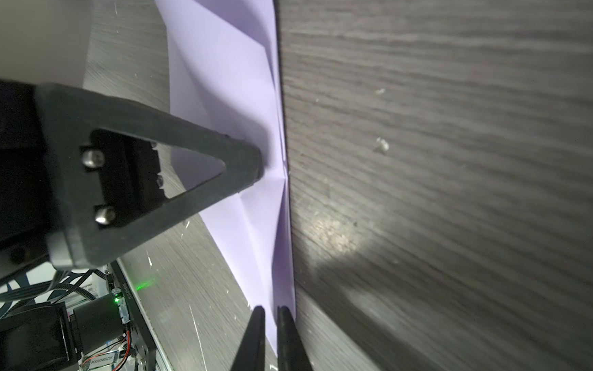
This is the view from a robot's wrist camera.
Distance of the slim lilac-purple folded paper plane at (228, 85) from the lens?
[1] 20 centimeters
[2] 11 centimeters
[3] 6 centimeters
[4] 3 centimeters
[2]
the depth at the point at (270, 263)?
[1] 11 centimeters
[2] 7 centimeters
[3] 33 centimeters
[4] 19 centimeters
[1]
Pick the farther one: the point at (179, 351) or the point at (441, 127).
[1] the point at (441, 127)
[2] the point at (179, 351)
[2]
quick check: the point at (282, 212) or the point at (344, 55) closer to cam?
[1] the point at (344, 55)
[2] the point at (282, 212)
[1]
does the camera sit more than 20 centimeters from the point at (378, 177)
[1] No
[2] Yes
[1]
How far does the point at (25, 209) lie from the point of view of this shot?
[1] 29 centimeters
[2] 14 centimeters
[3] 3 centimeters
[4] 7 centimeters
[4]
